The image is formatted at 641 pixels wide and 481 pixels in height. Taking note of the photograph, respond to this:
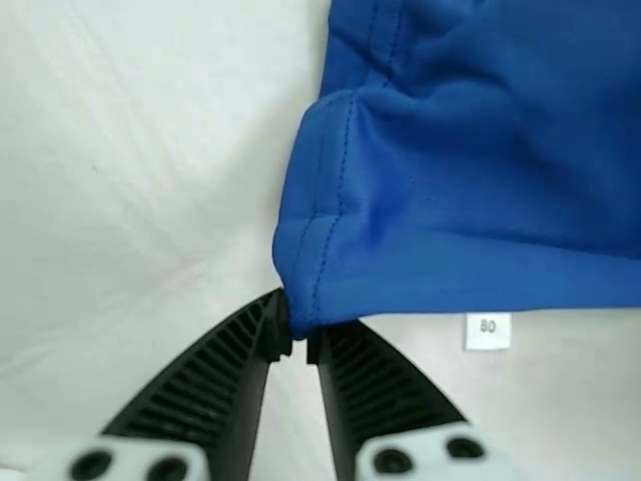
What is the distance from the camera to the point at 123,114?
15.7cm

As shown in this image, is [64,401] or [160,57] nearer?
[160,57]

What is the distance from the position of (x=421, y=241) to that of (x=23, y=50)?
150 mm

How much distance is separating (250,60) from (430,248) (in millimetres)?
87

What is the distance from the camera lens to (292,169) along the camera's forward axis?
150 mm

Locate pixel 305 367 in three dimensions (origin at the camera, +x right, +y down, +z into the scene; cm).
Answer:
(-0.6, 5.3, 18.7)

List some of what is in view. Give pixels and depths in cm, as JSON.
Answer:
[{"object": "blue shirt", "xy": [471, 150], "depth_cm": 15.3}, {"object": "small white tag", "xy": [488, 329], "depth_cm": 17.4}]

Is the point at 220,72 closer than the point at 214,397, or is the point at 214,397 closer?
the point at 214,397

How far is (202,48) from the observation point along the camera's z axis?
5.84 inches

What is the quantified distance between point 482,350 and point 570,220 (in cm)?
5.9

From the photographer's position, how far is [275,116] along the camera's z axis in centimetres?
15.4

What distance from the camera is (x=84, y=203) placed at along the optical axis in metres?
0.168

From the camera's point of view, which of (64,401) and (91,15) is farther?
(64,401)

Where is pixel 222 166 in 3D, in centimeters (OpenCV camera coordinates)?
(-3.4, -2.6, 16.0)

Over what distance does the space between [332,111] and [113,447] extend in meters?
0.109

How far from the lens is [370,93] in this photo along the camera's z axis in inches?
5.66

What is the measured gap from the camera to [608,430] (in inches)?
7.40

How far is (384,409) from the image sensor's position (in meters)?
0.087
